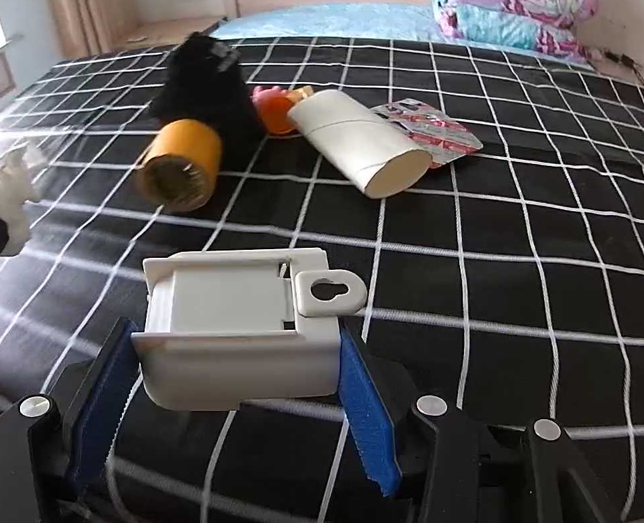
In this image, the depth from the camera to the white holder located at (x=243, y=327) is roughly 4.3 in.
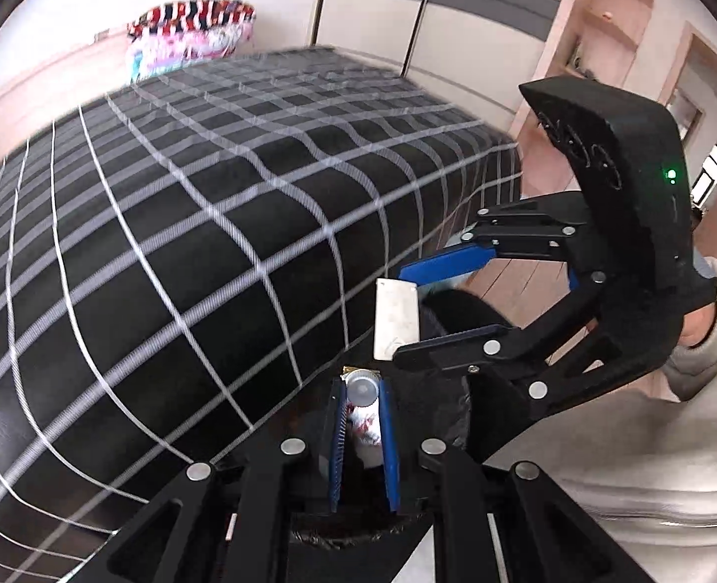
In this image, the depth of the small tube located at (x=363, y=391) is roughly 4.8 in.
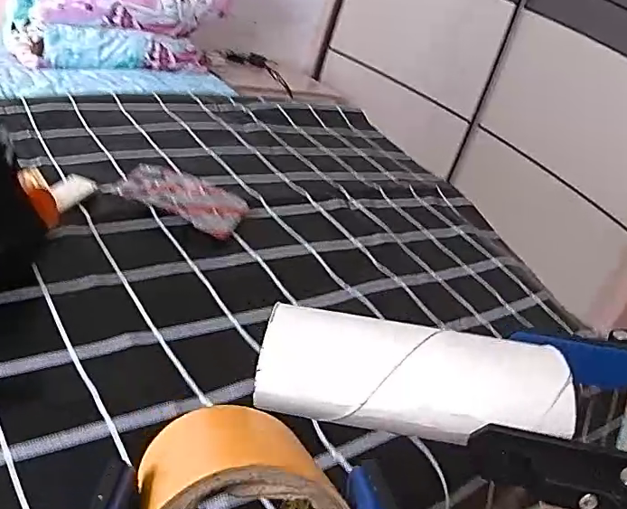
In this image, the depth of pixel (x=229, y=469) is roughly 3.9 in.
